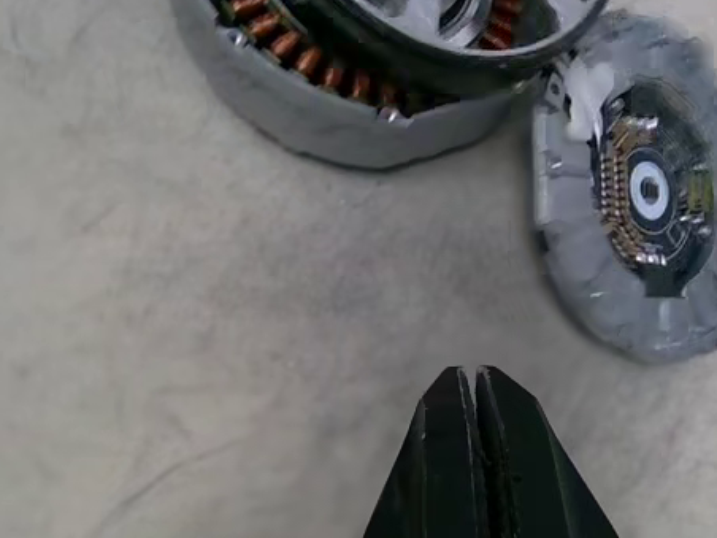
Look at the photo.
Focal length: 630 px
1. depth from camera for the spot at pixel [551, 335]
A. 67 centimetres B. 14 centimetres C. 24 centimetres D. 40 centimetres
B. 14 centimetres
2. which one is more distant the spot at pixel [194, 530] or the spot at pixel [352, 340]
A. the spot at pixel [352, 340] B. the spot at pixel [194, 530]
A. the spot at pixel [352, 340]
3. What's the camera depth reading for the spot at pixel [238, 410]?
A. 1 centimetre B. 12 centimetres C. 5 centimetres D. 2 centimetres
B. 12 centimetres
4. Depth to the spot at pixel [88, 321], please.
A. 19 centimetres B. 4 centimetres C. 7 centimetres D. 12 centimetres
D. 12 centimetres
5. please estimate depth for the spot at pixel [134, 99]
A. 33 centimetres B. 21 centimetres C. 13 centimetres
C. 13 centimetres
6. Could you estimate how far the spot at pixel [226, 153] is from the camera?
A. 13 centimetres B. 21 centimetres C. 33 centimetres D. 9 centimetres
A. 13 centimetres
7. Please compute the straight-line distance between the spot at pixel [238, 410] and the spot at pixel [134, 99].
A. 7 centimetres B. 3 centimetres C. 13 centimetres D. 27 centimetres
A. 7 centimetres
